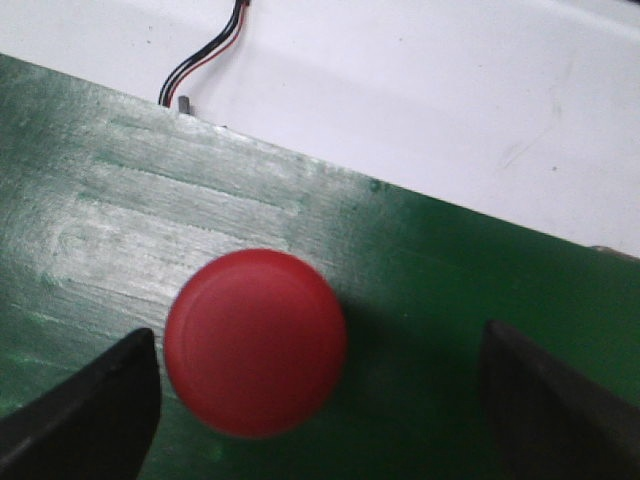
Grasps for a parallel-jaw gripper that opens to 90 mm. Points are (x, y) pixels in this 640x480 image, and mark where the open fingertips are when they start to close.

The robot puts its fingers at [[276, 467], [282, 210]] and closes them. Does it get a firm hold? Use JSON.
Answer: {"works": true}

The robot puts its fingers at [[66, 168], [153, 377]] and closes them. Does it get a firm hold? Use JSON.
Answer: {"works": false, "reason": "slips"}

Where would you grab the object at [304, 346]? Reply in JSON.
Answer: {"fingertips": [[209, 233], [321, 438]]}

